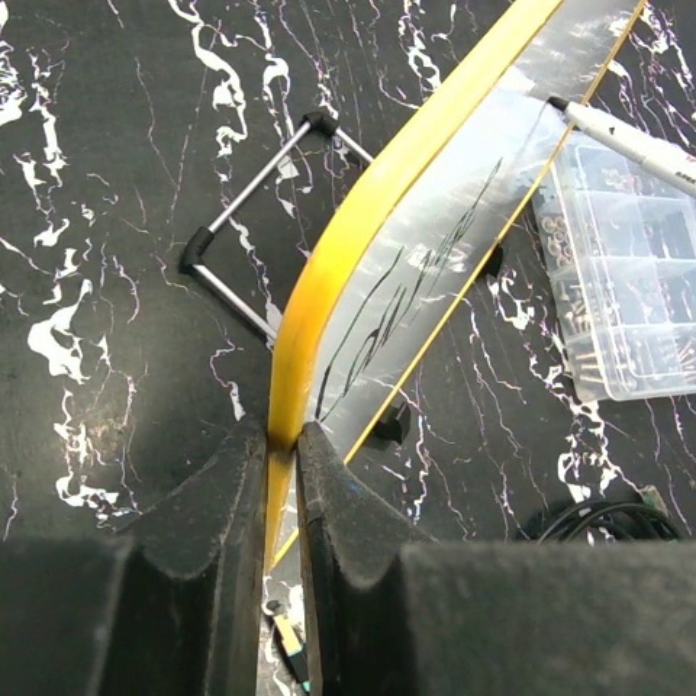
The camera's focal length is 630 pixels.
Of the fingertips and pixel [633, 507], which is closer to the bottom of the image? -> Pixel [633, 507]
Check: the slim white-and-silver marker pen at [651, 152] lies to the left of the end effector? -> No
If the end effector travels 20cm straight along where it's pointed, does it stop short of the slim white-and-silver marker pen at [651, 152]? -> No
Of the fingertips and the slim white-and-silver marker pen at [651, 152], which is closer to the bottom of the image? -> The fingertips
